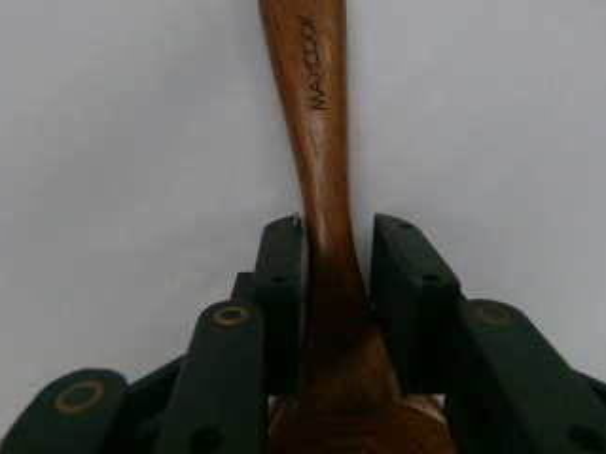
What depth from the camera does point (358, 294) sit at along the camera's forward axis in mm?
94

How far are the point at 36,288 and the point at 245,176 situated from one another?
0.210ft

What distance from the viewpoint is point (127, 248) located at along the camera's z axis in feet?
0.36

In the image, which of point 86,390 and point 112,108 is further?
point 112,108

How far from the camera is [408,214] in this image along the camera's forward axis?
0.11 metres

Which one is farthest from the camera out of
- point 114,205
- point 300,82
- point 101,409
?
point 114,205

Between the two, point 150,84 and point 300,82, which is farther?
point 150,84

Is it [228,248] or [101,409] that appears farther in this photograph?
[228,248]

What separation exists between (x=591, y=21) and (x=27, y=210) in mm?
167

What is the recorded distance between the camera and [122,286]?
0.11 meters

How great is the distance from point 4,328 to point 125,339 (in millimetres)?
33

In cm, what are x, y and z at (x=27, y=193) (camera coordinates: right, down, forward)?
(-7.6, -0.9, 11.1)

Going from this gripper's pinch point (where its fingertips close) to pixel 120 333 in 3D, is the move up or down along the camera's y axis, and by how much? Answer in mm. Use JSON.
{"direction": "down", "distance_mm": 21}

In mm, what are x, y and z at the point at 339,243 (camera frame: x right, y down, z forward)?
(8, 4, 92)

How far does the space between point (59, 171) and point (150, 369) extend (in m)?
0.06

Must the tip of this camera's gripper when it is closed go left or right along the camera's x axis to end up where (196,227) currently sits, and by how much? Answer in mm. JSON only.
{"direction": "left", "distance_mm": 36}

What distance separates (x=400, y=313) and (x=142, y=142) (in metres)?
0.08

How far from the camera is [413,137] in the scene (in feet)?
0.38

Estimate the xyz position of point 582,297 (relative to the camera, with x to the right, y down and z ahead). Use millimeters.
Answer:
(77, 19, 114)

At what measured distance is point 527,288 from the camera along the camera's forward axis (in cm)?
11.3

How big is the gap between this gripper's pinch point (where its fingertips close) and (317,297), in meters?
0.02

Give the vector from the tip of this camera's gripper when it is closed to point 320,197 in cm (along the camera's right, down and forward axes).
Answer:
(-0.3, -1.4, -2.3)

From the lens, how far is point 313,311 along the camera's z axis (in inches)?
3.67

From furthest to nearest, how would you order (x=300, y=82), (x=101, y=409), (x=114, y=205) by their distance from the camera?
1. (x=114, y=205)
2. (x=300, y=82)
3. (x=101, y=409)

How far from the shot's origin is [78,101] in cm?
11.3

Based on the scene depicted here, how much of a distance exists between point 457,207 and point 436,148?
0.057 feet

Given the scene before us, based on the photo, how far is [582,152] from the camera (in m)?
0.12
